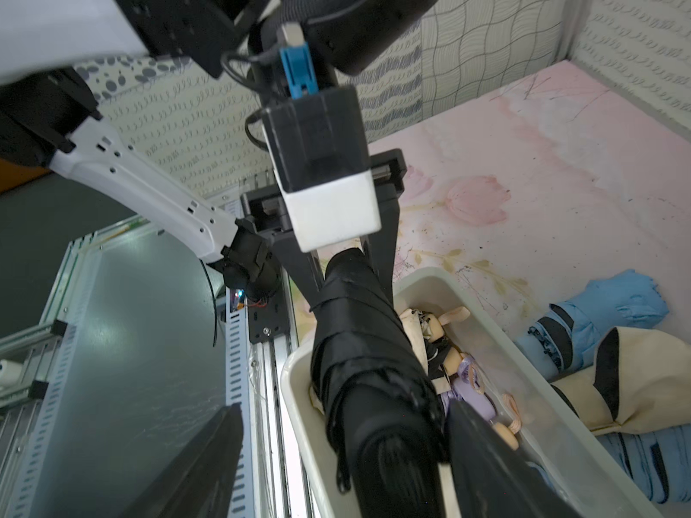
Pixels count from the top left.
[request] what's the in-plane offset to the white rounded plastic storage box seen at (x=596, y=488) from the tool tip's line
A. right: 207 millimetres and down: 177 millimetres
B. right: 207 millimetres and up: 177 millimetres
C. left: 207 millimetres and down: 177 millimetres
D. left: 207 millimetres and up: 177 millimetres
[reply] A
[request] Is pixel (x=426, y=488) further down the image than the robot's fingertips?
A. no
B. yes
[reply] B
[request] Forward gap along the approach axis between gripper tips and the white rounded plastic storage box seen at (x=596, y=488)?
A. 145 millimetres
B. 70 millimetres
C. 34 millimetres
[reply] B
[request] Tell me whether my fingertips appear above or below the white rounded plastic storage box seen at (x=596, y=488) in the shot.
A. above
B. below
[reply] A
